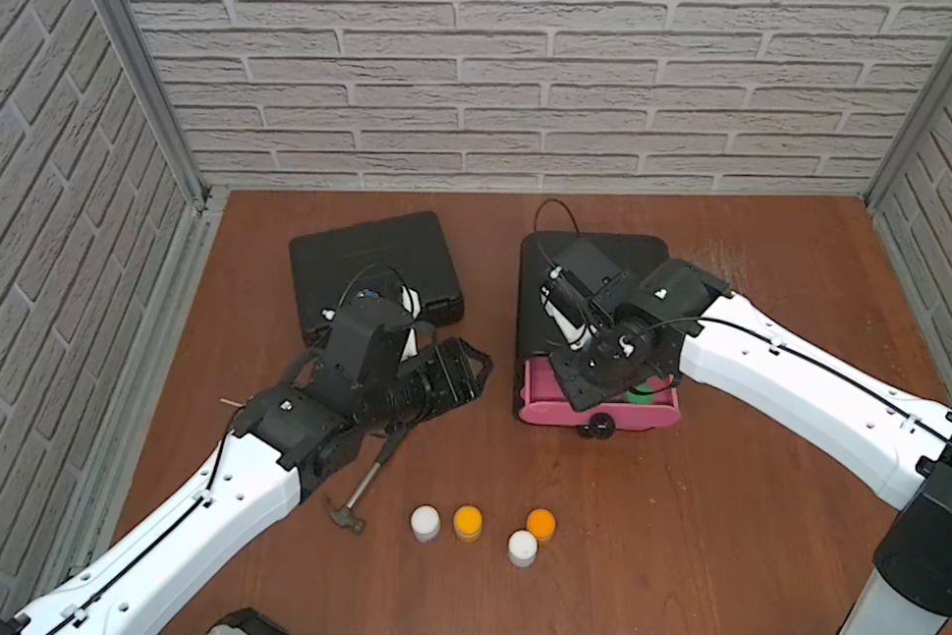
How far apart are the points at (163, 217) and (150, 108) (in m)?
0.182
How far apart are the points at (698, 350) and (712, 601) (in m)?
0.450
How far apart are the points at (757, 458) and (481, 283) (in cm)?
46.6
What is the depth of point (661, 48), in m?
1.053
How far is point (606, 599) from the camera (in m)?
0.826
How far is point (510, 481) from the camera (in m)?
0.914
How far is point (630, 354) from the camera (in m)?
0.560
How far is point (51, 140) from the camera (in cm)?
86.3
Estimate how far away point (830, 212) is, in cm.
122.3
